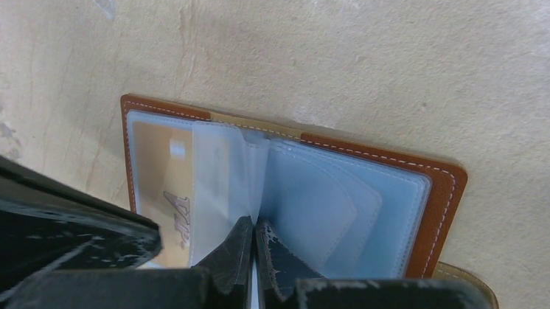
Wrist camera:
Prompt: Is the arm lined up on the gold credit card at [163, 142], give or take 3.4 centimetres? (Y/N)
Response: N

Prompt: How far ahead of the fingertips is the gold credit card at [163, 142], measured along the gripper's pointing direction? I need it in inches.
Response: 1.5 inches

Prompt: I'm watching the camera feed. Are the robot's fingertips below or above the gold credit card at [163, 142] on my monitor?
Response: below

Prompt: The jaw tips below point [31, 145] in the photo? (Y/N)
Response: Y

